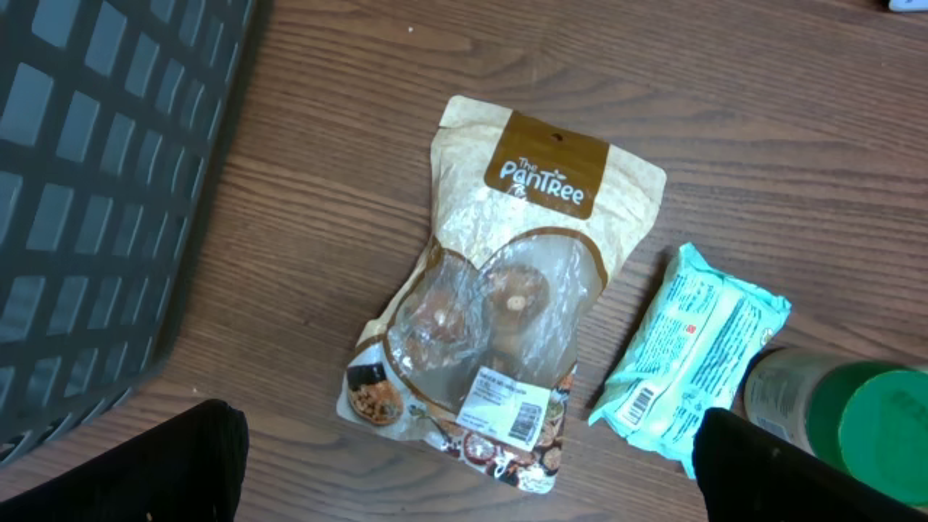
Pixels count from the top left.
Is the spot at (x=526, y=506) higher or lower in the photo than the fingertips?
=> lower
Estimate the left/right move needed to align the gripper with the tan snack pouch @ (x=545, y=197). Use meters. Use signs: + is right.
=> +0.049
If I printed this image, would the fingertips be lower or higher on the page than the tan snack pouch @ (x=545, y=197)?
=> lower
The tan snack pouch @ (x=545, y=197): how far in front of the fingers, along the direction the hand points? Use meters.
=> 0.204
